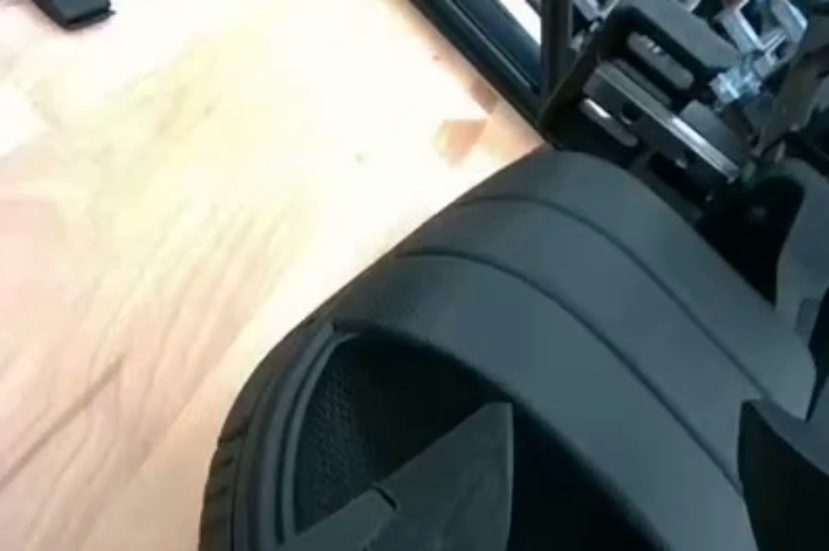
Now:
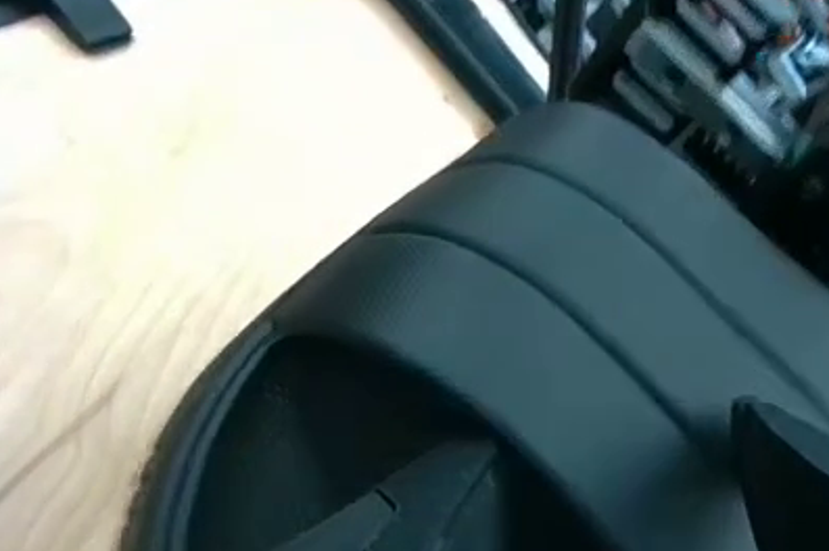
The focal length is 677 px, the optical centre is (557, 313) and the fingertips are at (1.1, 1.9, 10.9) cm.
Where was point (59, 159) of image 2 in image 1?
[48, 135]
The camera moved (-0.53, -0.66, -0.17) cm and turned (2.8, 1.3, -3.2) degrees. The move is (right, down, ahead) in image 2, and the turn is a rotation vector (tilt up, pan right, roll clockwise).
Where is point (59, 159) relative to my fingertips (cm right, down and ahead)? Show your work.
Match in image 1: (48, 135)
Lens distortion: small
Corrected for the turn = (48, 135) rotated by (-2.8, -1.3, 3.2) degrees = (40, 139)
Shift in y = 139 - 159 = -20 px
Pixels from centre = 139 - 313 = -174 px
Depth = (focal length * move down - pixels from centre * move ahead) / shift = (677 * (-0.66) - (-174) * (-0.17)) / (-20) = (-446.82 - 29.58) / (-20) = -476.4 / (-20) = 23.8 cm
Right of the camera ≈ -17.7 cm
Down from the camera ≈ -5.5 cm
Offset = (right, down, depth) - fingertips = (-17.7, -5.5, 23.8) - (1.1, 1.9, 10.9) = (-18.8, -7.4, 12.9) cm
If I closed now, would that point be between the fingertips? no
